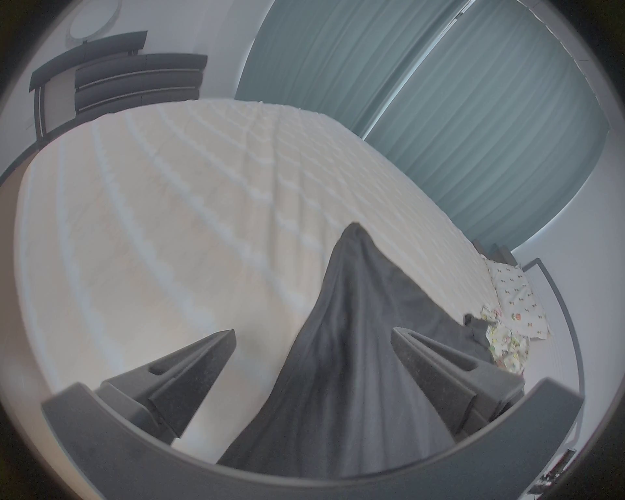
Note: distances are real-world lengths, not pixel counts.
The straight-line distance between pixel (269, 340) and pixel (161, 284) is 4.1 inches.
The straight-line distance between pixel (420, 371) and pixel (252, 198) is 9.3 inches.
The straight-line distance between pixel (311, 404) and pixel (448, 317) is 12.7 inches.
Looking through the camera, pixel (448, 317) is about 10.6 inches away.
The camera is separated from pixel (404, 152) by 45.2 inches.
